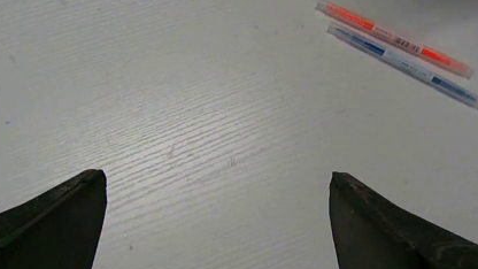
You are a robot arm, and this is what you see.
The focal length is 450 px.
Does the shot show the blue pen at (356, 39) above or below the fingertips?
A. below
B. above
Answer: B. above
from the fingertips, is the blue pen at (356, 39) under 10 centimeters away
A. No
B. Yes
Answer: A. No
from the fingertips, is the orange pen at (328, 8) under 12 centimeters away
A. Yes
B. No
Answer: B. No
